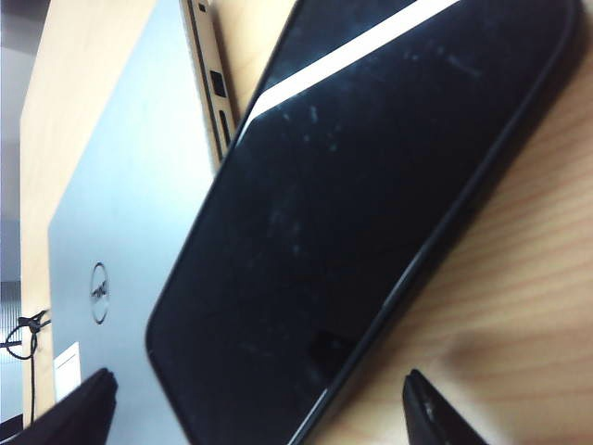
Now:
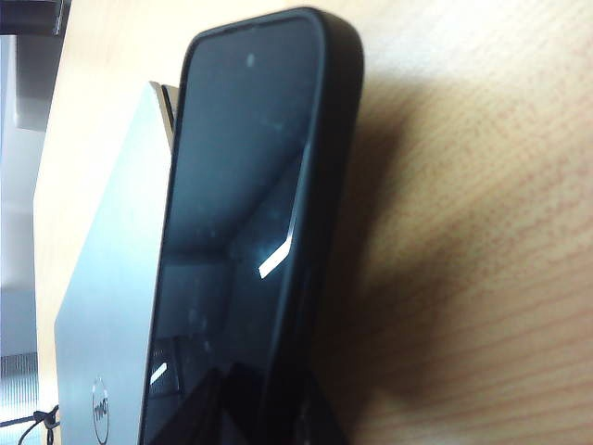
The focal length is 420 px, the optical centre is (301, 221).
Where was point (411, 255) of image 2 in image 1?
hidden
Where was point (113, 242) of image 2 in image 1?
[129, 138]
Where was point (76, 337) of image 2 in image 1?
[80, 235]
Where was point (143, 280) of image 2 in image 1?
[160, 168]
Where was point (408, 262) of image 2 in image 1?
hidden
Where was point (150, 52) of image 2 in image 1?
out of view
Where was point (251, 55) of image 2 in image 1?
out of view
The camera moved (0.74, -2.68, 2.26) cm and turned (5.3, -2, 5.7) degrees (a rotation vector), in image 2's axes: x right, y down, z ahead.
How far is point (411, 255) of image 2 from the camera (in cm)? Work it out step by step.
In image 1: hidden, so can't triangulate
Estimated depth ≈ 9.7 cm
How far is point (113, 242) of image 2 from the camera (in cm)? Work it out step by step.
In image 1: (129, 138)
Lens distortion: small
With the camera's turn undone = (129, 138) rotated by (-5.3, 2, -5.7) degrees = (143, 195)
Disparity in y = 195 - 242 = -47 px
Pixels from centre = 195 - 221 = -26 px
Depth = (focal length × move down - pixels from centre × move ahead) / disparity = (420 × (-2.68) - (-26) × 2.26) / (-47) = (-1125.6 - (-58.76)) / (-47) = -1066.84 / (-47) = 22.7 cm
